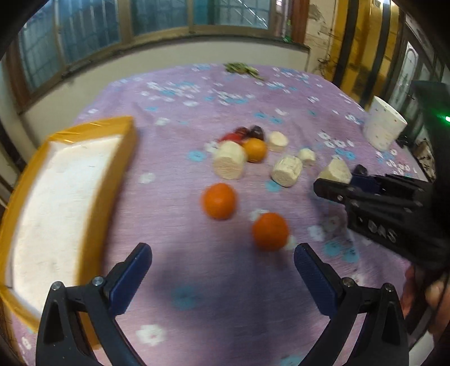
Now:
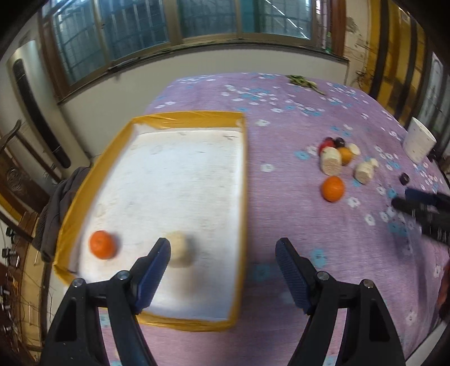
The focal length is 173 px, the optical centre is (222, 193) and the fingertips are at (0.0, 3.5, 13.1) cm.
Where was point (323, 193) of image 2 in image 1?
[206, 207]
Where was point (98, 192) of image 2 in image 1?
[20, 215]
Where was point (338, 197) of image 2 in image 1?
[225, 212]
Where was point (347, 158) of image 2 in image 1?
[259, 153]
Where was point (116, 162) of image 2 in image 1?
[34, 183]
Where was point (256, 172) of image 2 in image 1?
[133, 185]
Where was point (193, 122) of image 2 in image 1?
[93, 134]
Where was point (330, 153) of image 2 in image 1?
[223, 150]
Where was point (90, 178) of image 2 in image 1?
[13, 202]
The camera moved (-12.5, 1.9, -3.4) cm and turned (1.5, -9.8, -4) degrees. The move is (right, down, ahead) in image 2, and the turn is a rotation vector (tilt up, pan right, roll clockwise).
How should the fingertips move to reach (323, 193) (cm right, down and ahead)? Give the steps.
Match in image 1: (206, 207)
Lens distortion: too large to triangulate
Depth by eye ≈ 20.1 cm
Right of the camera ≈ 13.4 cm
Down from the camera ≈ 0.0 cm
From the fingertips = (right, down, depth) - fingertips = (13.4, 0.0, 20.1) - (0.0, 3.5, 13.1) = (13.4, -3.5, 7.0) cm
Would closing now pinch that exact spot? no
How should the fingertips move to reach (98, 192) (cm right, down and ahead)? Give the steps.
Match in image 1: (20, 215)
Lens distortion: too large to triangulate
Depth by eye ≈ 22.6 cm
Right of the camera ≈ -19.8 cm
Down from the camera ≈ -0.2 cm
From the fingertips = (right, down, depth) - fingertips = (-19.8, -0.2, 22.6) - (0.0, 3.5, 13.1) = (-19.8, -3.7, 9.5) cm
Would closing now pinch that exact spot? no
